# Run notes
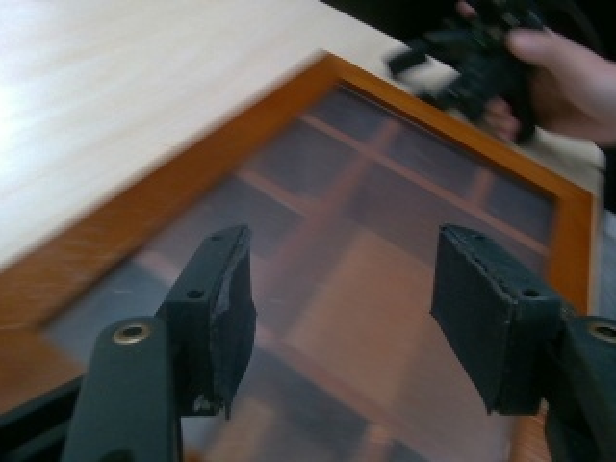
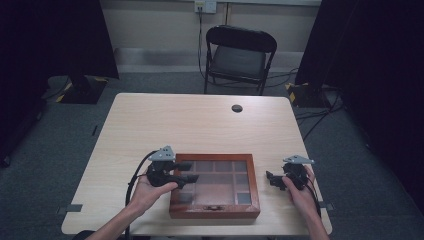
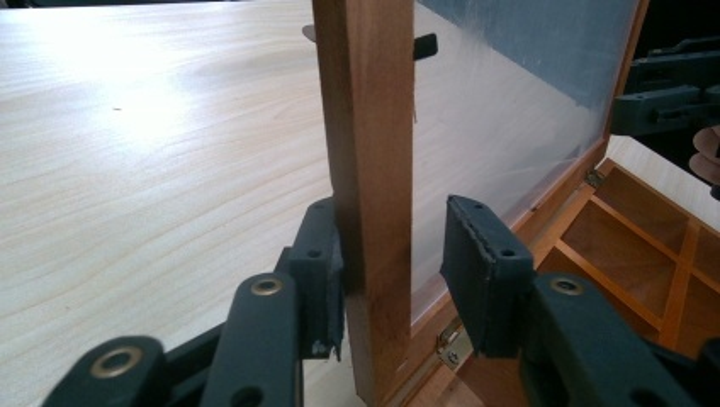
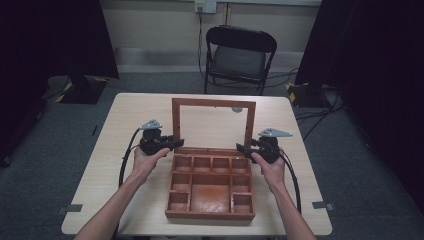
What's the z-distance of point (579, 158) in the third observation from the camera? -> approx. 9.0 inches
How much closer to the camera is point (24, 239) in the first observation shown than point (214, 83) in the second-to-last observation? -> 2.8 inches
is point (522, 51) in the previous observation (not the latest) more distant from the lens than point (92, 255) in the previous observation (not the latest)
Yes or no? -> no
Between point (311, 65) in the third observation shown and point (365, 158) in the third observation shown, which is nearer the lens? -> point (365, 158) in the third observation shown
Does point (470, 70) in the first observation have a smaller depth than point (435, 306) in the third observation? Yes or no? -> no
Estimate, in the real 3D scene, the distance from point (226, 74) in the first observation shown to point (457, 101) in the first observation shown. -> approx. 7.4 inches
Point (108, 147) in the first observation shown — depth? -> approx. 10.3 inches
